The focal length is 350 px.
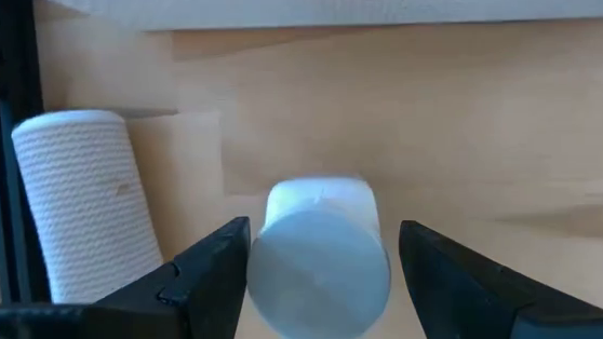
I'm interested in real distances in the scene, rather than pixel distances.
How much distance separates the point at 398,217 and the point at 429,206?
15 millimetres

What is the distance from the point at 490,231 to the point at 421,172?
1.63 inches

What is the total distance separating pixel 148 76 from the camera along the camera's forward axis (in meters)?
0.18

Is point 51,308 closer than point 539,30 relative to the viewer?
Yes

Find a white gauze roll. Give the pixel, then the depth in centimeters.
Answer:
(85, 199), 15.2 centimeters

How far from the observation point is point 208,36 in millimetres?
176

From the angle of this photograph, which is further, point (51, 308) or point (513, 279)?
point (513, 279)

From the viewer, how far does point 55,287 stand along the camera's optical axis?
0.15 meters

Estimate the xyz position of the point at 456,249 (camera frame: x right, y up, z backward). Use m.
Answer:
(0.037, -0.019, -0.084)

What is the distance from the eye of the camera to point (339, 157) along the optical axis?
17.0cm

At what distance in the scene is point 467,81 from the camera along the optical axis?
0.525 ft

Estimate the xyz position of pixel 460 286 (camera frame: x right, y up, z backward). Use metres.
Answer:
(0.034, -0.025, -0.074)

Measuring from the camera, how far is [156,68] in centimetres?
18.2

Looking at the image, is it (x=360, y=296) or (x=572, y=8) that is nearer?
(x=360, y=296)

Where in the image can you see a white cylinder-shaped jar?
[318,265]

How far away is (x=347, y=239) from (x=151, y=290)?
0.162ft

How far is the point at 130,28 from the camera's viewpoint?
17.8 cm

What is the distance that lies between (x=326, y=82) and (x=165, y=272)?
125 mm

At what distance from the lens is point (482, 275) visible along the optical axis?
0.07 m
